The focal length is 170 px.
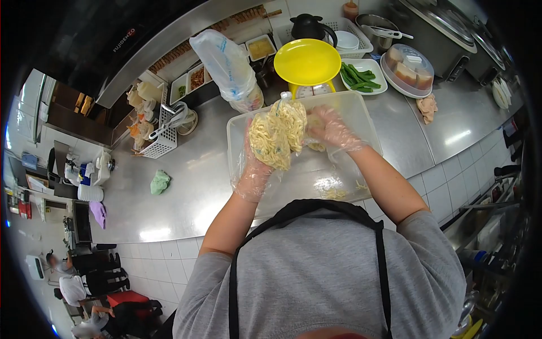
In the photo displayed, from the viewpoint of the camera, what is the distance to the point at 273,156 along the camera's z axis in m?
0.305

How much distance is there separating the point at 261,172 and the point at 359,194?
266mm

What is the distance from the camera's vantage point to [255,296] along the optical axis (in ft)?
0.518

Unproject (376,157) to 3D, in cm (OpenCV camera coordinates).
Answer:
(20.2, -2.8, 28.6)

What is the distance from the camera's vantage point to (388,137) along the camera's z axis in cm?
41.9

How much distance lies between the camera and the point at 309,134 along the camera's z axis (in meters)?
0.361

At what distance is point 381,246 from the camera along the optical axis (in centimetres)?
15.6

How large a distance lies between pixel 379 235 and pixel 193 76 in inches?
30.15

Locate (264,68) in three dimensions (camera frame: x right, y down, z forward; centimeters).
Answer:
(-1.9, -32.9, 48.5)

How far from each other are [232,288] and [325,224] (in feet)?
0.500

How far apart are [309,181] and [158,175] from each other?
57.2 centimetres

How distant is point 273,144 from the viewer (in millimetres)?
287

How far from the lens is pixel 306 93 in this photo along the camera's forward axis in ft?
1.459

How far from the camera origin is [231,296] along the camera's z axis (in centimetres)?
16.2

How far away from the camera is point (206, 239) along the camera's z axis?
0.319 metres

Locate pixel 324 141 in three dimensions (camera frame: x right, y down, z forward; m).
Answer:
(0.113, -0.063, 0.346)

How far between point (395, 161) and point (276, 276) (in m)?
0.436
